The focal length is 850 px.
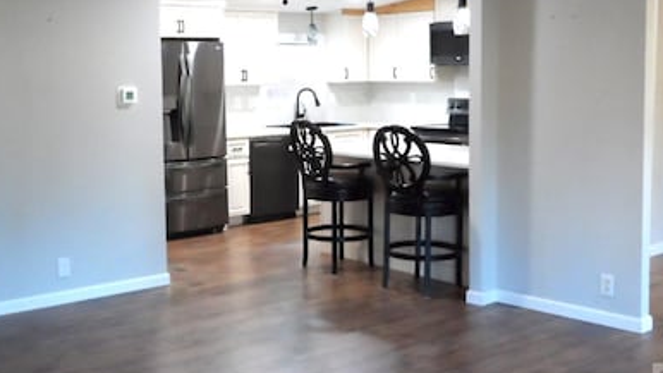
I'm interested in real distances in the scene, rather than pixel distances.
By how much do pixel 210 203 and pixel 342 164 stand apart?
5.75ft

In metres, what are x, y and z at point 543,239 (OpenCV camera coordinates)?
(1.23, 0.31, 5.04)

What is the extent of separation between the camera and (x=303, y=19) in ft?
29.7

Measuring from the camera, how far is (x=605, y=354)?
4331 mm

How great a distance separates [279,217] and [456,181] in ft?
10.3

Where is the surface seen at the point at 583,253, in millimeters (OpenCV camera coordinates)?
(1411, 374, 4905)

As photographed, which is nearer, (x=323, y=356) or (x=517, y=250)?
(x=323, y=356)

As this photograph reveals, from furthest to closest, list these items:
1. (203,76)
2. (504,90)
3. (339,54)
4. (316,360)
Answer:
(339,54) > (203,76) > (504,90) > (316,360)

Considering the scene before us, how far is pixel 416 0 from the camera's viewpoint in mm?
8660

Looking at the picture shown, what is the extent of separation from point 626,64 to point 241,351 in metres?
2.54

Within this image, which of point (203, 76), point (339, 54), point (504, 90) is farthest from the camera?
point (339, 54)

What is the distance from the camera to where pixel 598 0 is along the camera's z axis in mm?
4691

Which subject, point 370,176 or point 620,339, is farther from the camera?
point 370,176

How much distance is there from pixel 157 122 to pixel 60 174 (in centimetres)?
75

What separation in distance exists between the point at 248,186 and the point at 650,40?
14.0ft

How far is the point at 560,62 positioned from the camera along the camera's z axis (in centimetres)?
485

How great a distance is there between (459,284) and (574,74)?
159 centimetres

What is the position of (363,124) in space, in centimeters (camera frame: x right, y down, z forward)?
(34, -67, 927)

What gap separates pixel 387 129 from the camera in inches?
209

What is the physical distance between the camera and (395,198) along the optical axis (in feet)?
17.9

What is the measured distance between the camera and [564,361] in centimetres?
424

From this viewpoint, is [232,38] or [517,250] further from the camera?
[232,38]

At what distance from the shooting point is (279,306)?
521 centimetres
